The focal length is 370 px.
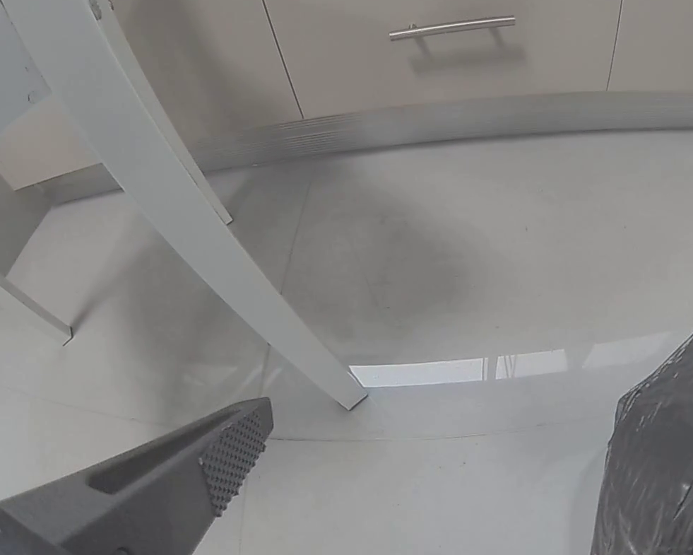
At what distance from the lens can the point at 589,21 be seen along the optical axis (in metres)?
0.320

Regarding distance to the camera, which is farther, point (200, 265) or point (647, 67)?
point (647, 67)

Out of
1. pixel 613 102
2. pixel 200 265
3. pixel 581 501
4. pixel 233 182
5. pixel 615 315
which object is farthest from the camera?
pixel 233 182

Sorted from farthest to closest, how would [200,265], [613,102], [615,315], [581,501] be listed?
1. [613,102]
2. [615,315]
3. [581,501]
4. [200,265]

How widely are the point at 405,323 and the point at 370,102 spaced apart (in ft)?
1.018

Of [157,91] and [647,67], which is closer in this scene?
[647,67]

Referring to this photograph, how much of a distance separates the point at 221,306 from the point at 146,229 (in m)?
0.287

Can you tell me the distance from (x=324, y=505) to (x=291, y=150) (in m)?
0.541

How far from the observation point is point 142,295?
560mm

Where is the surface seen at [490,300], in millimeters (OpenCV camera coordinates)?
(161, 29, 393)

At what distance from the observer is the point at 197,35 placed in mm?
428

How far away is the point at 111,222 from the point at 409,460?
721 millimetres

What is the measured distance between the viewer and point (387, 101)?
0.477 metres

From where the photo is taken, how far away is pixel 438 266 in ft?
1.447

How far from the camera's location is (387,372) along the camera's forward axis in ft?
1.258

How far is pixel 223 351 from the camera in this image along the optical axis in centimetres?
45.9

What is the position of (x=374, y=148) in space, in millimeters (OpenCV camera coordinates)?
(43, -224, 615)

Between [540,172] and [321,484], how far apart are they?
49.7 cm

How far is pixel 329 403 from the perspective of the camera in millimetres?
383

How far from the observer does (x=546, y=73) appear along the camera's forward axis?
39.4cm

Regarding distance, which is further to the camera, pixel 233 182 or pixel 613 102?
pixel 233 182

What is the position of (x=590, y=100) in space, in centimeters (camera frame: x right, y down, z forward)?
(38.1, -28.0, 45.0)

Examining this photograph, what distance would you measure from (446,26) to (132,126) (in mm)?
387
